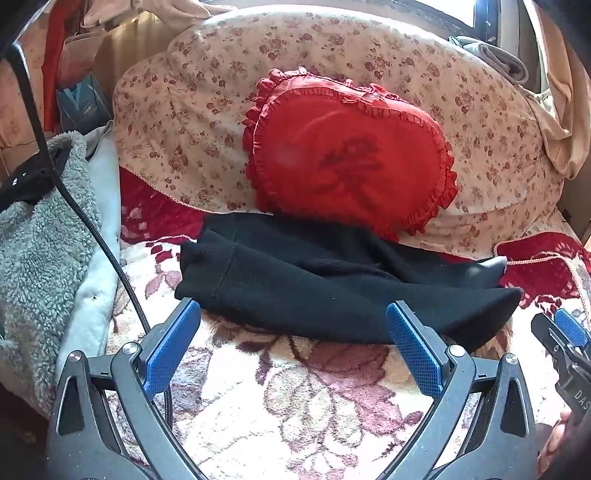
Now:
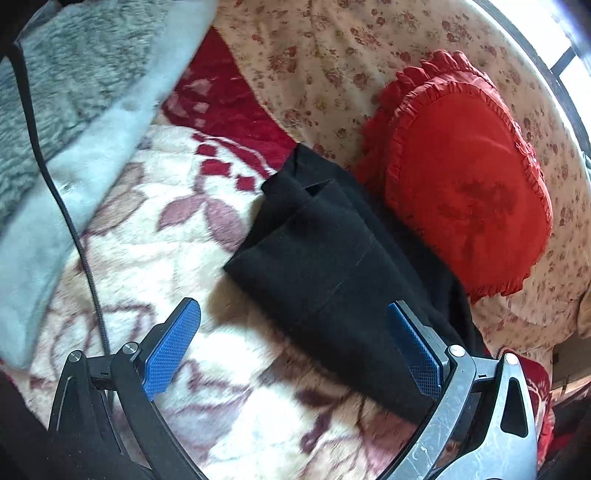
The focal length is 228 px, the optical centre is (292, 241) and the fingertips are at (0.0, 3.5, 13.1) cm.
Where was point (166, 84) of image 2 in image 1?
[115, 225]
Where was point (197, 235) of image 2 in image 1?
[165, 292]
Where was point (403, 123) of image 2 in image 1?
[257, 157]
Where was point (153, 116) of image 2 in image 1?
[119, 245]
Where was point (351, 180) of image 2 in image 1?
[254, 214]
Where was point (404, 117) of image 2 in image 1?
[255, 152]
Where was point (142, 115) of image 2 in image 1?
[113, 248]
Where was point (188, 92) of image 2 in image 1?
[131, 221]
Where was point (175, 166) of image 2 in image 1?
[143, 266]
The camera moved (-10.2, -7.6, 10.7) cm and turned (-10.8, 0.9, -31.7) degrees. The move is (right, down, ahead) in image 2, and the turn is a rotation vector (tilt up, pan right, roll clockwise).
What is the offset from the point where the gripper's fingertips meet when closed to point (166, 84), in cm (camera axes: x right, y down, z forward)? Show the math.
Same point in image 1: (115, 225)
Lens distortion: too large to triangulate
Estimated depth ≈ 16.1 cm
Right of the camera ≈ -12.6 cm
Down from the camera ≈ -15.7 cm
Offset = (right, down, depth) − fingertips = (-12.6, -15.7, 16.1) − (0.0, 3.5, 13.1) = (-12.6, -19.2, 3.0) cm
Would the fingertips close on that exact spot? no
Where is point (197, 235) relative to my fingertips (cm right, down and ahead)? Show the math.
Same point in image 1: (165, 292)
Lens distortion: too large to triangulate
Estimated depth ≈ 15.2 cm
Right of the camera ≈ -6.7 cm
Down from the camera ≈ -0.4 cm
Offset = (right, down, depth) − fingertips = (-6.7, -0.4, 15.2) − (0.0, 3.5, 13.1) = (-6.7, -3.9, 2.1) cm
Would the fingertips close on that exact spot? no
